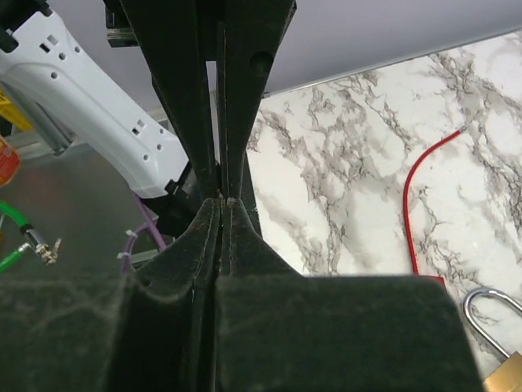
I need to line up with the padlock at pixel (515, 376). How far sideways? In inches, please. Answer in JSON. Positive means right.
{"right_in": 9.8}
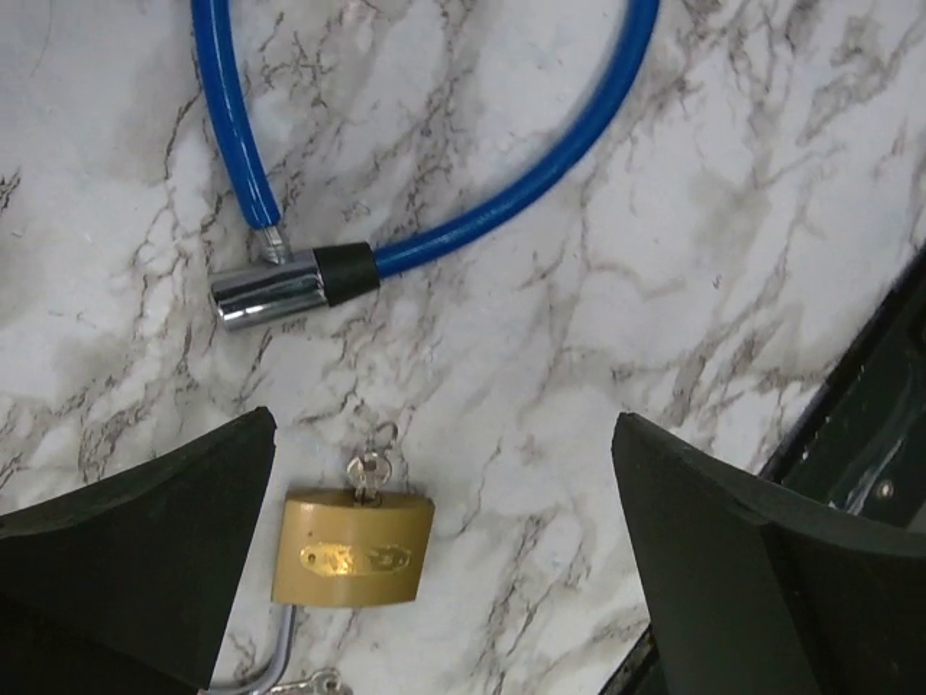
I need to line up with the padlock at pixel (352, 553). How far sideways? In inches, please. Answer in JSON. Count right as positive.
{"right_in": -1.7}
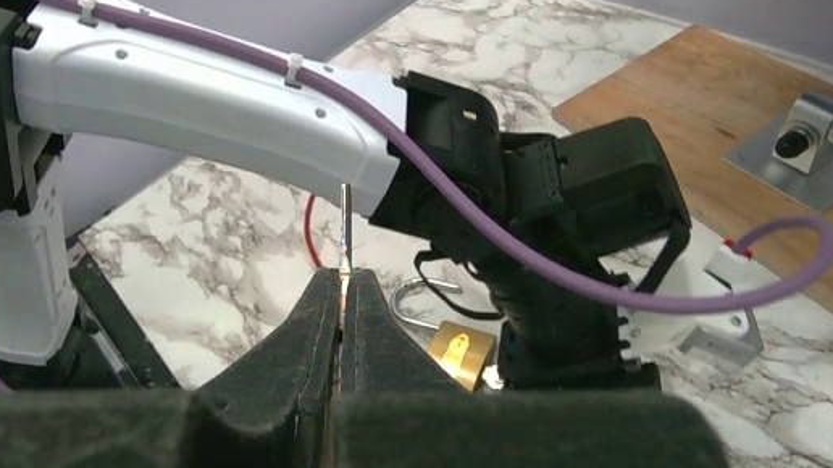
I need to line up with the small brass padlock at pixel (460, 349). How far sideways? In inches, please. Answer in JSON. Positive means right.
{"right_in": 3.2}
